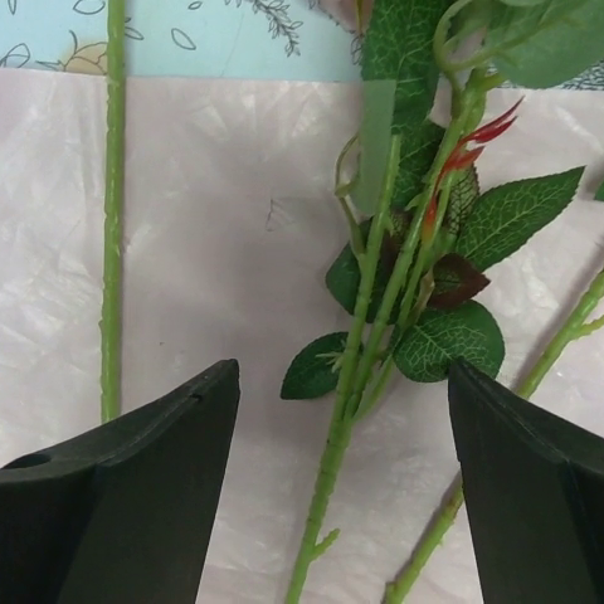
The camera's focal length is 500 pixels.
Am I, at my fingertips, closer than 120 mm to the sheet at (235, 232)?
Yep.

